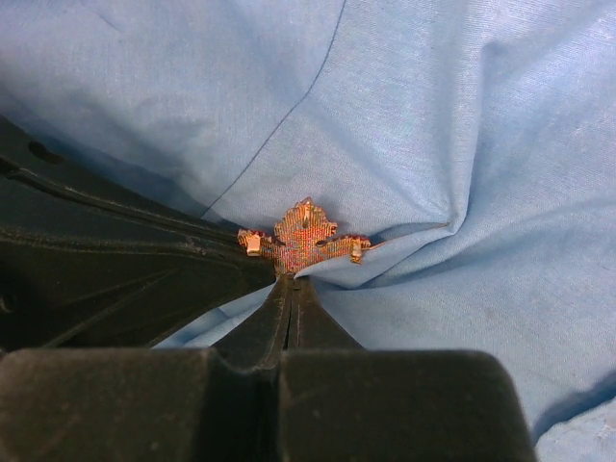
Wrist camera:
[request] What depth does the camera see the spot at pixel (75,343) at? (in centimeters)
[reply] The spot at pixel (75,343) sits about 11.6 centimeters away.
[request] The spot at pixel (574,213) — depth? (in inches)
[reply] Roughly 4.4 inches.
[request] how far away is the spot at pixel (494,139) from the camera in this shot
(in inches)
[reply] Looks like 4.4 inches.
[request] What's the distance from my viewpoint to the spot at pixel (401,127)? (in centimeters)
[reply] I'd say 11.9 centimeters.
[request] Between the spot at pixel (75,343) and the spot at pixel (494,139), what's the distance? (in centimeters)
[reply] Close to 14.2 centimeters.
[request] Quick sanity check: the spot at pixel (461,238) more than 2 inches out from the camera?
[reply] yes
